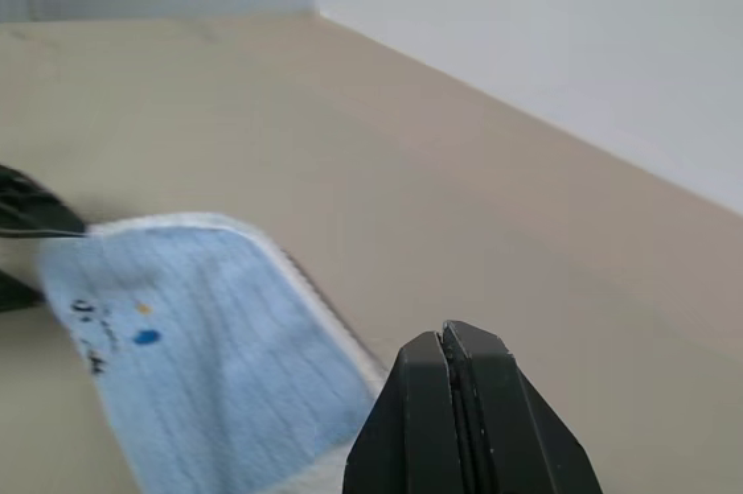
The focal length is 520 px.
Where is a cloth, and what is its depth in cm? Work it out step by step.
Location: (238, 390)
Endpoints: (129, 462), (367, 354)
Size in pixels = √((367 − 129)² + (462 − 354)²) = 261 px
Physical size ≈ 10.3 cm
Depth = focal length × physical size / size in pixels = 520 × 10.3 / 261 = 20.5 cm
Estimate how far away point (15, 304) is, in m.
0.228
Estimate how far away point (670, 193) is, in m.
0.423
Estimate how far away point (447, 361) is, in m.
0.080
